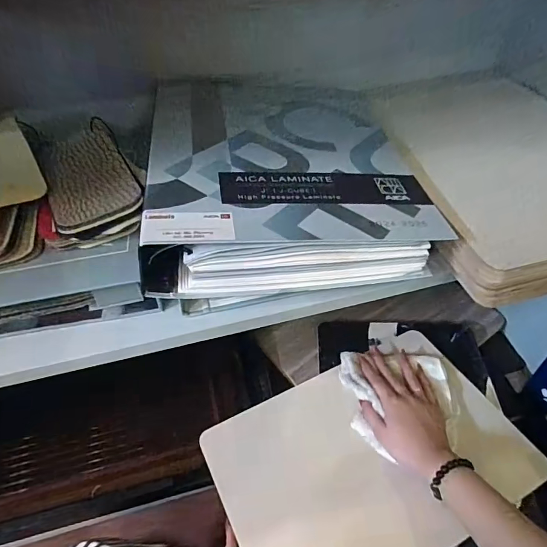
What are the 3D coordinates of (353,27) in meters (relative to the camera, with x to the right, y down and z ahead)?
(0.142, -0.436, 0.722)

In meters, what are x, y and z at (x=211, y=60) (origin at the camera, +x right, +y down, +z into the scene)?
(-0.123, -0.423, 0.808)

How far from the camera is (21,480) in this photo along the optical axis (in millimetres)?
538

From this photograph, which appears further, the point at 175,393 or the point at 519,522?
the point at 175,393

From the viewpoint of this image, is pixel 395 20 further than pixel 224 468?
Yes

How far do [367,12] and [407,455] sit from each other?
2.286 ft

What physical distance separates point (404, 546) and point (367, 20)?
77.7 centimetres

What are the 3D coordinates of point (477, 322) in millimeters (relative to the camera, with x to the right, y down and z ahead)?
(349, 83, 698)

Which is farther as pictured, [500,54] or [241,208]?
[500,54]

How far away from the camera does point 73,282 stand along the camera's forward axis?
14.76 inches

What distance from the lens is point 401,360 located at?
583 millimetres

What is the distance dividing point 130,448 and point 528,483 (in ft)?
1.76

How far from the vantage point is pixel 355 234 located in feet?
1.11

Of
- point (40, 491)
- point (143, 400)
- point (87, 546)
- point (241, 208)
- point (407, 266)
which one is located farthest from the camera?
point (143, 400)

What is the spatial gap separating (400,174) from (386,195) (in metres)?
0.05

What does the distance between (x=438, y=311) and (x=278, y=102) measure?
1.489ft

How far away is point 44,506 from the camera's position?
544 mm

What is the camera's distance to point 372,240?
33.5 centimetres

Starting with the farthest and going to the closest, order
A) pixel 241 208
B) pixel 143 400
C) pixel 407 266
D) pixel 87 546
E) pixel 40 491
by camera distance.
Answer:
pixel 143 400
pixel 40 491
pixel 87 546
pixel 407 266
pixel 241 208

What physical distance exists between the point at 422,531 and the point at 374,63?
0.71 m

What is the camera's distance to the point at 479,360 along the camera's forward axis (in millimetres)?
620

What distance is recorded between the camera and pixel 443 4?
61.9 centimetres

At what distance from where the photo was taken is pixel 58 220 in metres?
0.37
